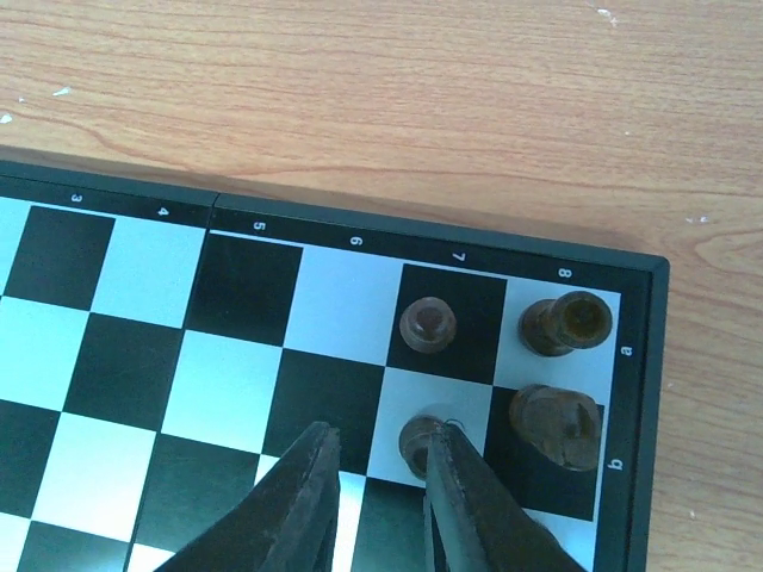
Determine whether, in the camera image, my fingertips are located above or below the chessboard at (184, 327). The fingertips appear below the chessboard at (184, 327) in the camera image.
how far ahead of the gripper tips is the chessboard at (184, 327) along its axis Roughly 5 cm ahead of the tips.
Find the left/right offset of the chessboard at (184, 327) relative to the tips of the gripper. Looks like 6 cm to the left.
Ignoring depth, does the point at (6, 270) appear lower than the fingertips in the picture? No.
